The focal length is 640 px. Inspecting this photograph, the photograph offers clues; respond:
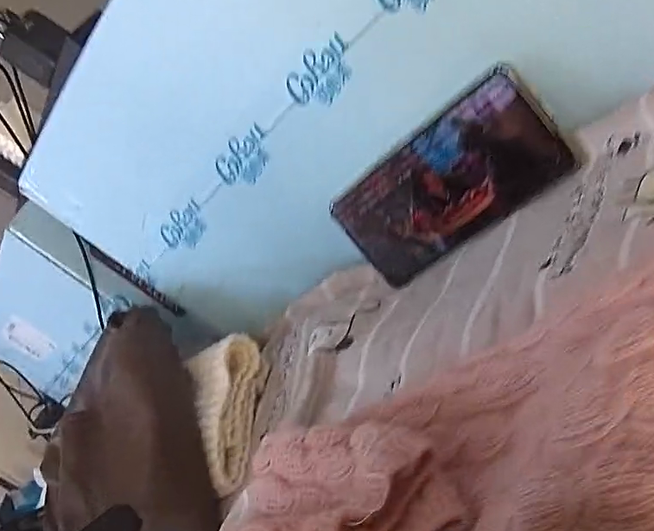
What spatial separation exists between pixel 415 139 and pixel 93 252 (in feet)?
1.180

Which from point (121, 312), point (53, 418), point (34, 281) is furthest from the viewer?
point (53, 418)

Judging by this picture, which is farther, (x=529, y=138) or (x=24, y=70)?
(x=24, y=70)

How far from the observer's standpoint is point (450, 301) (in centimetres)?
35.6

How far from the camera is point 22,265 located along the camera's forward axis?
2.075ft

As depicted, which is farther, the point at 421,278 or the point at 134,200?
the point at 134,200

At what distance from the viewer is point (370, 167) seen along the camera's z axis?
16.82 inches

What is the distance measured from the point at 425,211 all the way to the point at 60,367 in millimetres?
646

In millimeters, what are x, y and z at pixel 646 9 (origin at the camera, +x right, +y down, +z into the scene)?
(180, -153, 315)

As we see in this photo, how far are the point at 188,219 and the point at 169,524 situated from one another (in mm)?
231

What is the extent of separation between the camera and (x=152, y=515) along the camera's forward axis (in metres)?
0.409

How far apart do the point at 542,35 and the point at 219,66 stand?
0.202 meters

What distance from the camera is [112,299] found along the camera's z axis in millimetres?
619

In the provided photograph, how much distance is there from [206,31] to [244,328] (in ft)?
0.869

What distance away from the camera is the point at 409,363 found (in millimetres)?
342

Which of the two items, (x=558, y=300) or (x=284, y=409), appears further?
(x=284, y=409)

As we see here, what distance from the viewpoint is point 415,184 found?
0.413 metres

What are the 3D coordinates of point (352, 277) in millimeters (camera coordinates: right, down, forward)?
(19, 9, 477)

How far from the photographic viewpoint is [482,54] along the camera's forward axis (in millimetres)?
361

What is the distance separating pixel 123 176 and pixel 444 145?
24.6 cm

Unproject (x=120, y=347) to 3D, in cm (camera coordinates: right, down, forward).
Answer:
(-16.9, 6.4, 50.8)

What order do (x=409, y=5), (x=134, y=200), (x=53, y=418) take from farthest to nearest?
(x=53, y=418), (x=134, y=200), (x=409, y=5)

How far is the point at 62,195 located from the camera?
0.510 m
